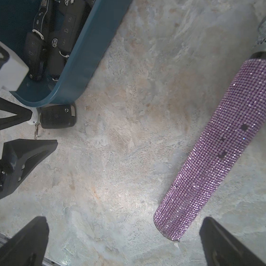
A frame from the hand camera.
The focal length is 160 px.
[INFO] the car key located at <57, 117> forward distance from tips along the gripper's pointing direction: 0.170m
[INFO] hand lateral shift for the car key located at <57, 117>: left 0.105m
